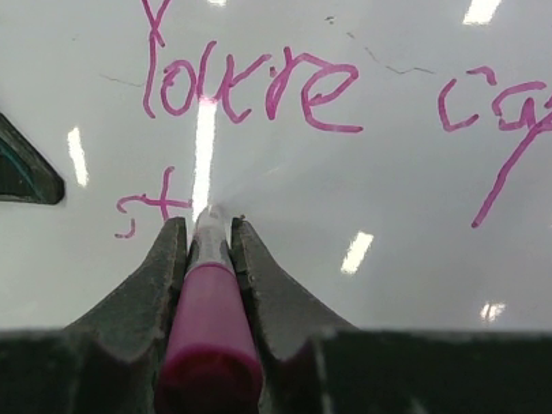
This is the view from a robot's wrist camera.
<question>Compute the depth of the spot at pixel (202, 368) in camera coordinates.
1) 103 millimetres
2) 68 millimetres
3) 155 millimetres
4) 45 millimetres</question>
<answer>2</answer>
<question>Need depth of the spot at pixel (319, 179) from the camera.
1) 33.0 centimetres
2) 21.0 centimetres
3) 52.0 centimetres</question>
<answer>2</answer>
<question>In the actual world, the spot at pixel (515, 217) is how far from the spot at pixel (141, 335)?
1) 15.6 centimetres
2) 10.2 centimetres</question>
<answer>1</answer>
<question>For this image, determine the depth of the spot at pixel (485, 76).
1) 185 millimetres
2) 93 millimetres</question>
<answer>1</answer>
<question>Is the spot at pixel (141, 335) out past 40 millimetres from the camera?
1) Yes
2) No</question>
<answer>1</answer>
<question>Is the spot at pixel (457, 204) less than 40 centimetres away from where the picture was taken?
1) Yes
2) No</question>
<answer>1</answer>
